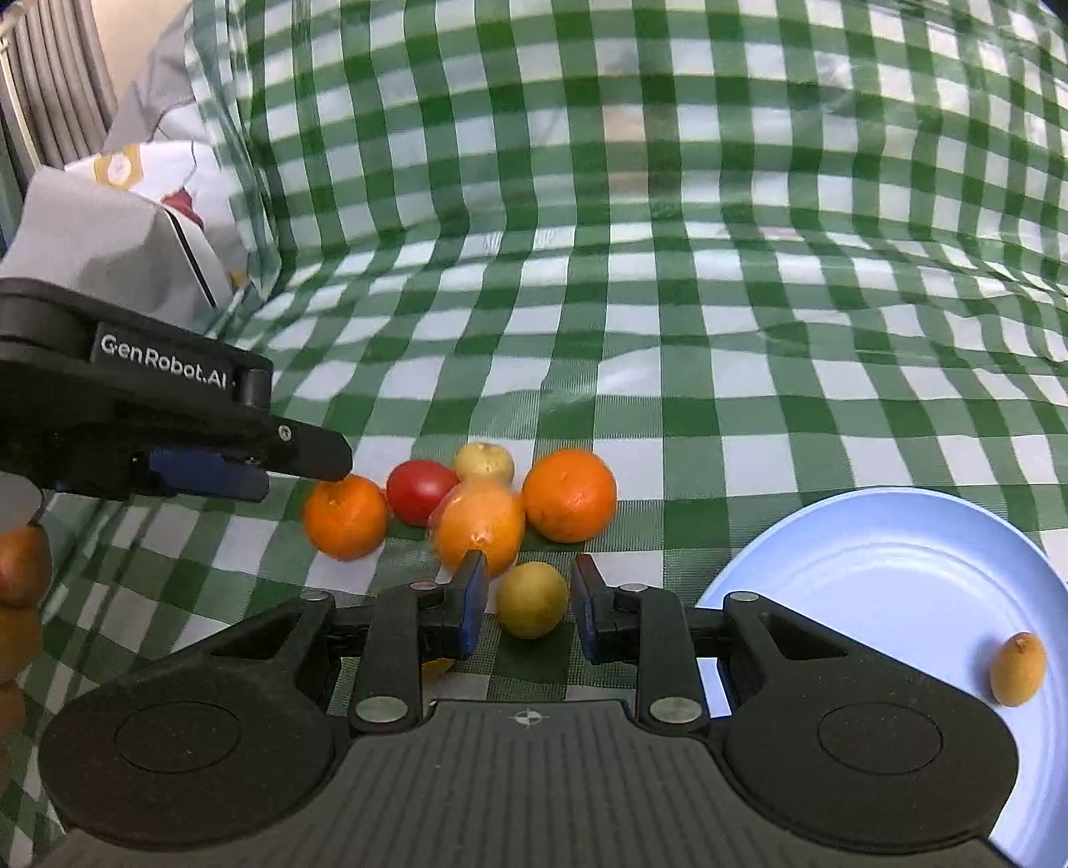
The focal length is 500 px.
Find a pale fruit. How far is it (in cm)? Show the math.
Position in the image: (532, 591)
Edges: (532, 561), (532, 638)
Apparent span = 638 - 561 = 77 px
Real span ≈ 2.8 cm
Distance = focal length · real span / apparent span = 500 · 2.8 / 77 = 18.2 cm
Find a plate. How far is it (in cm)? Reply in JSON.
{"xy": [918, 573], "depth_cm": 15.0}
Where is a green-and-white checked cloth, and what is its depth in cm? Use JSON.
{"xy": [754, 251], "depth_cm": 31.3}
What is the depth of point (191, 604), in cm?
19.4
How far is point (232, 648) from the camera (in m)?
0.07
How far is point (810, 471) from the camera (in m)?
0.20
